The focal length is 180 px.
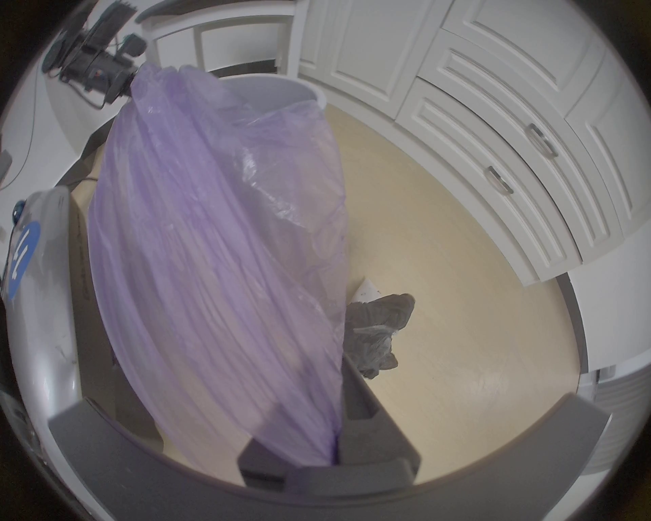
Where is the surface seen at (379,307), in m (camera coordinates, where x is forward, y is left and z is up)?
(0.156, -0.049, -0.042)

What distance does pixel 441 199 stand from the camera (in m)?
0.497

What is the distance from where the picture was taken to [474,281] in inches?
15.65

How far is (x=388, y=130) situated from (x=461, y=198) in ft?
1.201

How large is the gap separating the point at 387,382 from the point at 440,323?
0.174m

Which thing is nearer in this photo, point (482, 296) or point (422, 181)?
point (482, 296)

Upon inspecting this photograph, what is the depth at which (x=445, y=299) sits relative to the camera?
357 millimetres

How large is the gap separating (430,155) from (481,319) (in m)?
0.542

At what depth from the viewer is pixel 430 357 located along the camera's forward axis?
30.0 cm

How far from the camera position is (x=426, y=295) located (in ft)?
1.152

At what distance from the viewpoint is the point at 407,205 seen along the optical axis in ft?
1.470

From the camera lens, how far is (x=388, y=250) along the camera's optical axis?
376 mm

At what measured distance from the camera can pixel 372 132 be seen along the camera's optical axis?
0.585 m

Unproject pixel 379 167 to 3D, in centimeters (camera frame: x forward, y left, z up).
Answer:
(49.4, -16.7, 29.3)

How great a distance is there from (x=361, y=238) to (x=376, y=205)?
0.378 feet

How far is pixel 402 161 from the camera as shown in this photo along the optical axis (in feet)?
1.761

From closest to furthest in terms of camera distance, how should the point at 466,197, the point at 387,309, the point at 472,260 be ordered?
the point at 387,309 < the point at 472,260 < the point at 466,197

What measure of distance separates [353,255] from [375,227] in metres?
0.096

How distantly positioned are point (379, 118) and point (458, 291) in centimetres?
65.2

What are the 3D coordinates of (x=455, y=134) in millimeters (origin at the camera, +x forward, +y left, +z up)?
(388, -396, 387)

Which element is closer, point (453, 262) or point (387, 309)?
point (387, 309)

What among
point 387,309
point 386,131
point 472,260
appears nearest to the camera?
point 387,309

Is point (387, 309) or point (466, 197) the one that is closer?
point (387, 309)
